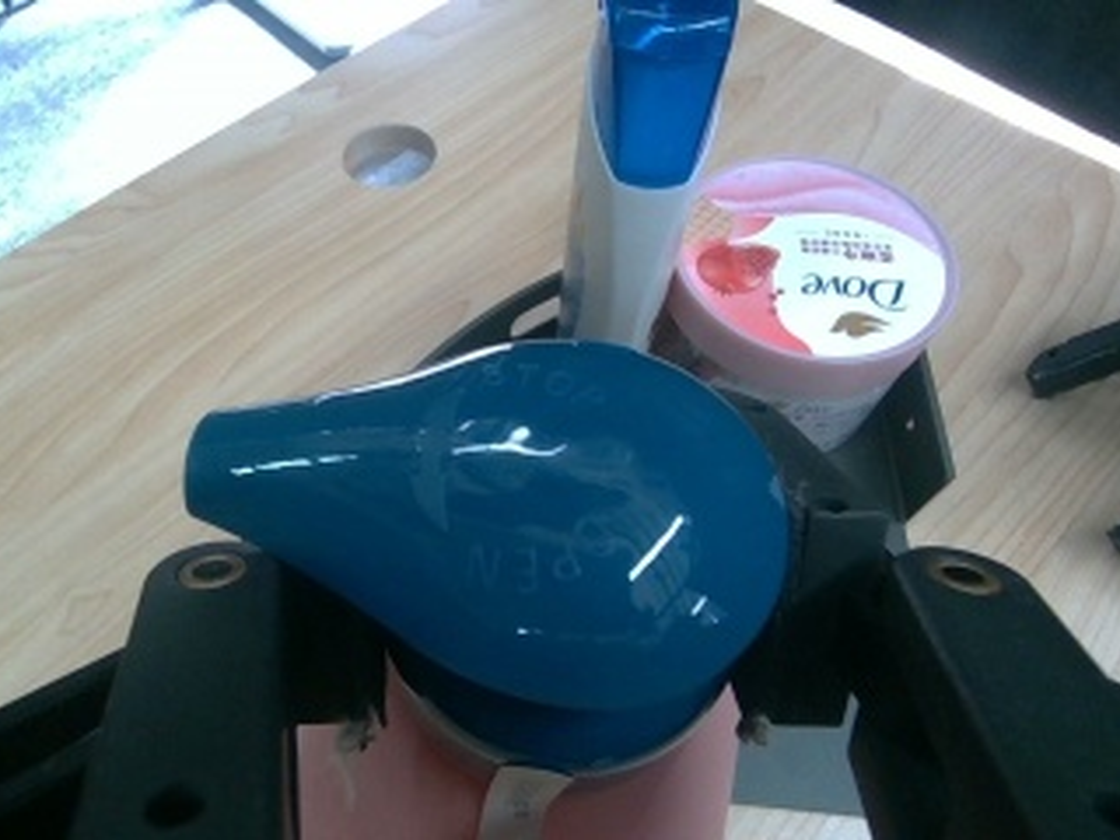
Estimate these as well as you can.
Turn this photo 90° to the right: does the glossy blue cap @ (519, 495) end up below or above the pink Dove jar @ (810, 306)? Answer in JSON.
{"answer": "above"}
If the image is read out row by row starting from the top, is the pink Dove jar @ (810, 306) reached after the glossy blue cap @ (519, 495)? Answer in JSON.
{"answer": "no"}
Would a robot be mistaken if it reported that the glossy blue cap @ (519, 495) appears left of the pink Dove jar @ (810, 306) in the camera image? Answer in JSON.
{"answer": "no"}
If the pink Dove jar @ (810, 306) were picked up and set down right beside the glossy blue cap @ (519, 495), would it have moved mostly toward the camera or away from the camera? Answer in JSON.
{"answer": "toward the camera"}
